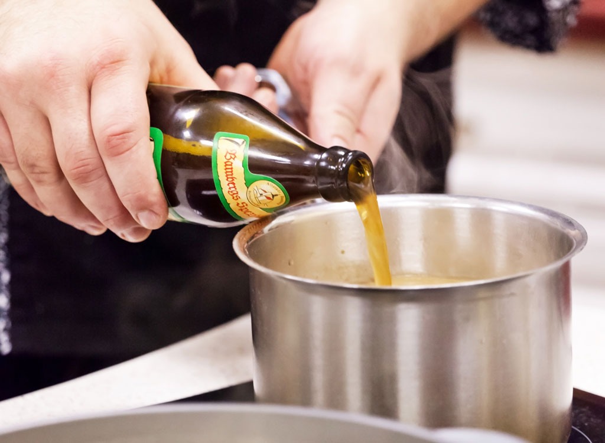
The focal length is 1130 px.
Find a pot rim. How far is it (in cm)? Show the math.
Position in the image: (413, 201)
Edges: (234, 240), (583, 227)
Size in pixels = sqrt((583 - 234)^2 + (240 - 227)^2) = 349 px
Physical size ≈ 17.8 cm
Distance from the camera = focal length * physical size / size in pixels = 1130 * 17.8 / 349 = 57.6 cm
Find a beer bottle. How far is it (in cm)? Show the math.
Position in the image: (240, 158)
Edges: (150, 137), (370, 175)
Size in pixels = sqrt((370 - 150)^2 + (175 - 137)^2) = 223 px
Physical size ≈ 11.6 cm
Distance from the camera = focal length * physical size / size in pixels = 1130 * 11.6 / 223 = 58.8 cm
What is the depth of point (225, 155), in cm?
58.1
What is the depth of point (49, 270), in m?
0.797
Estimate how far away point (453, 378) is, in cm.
48.0
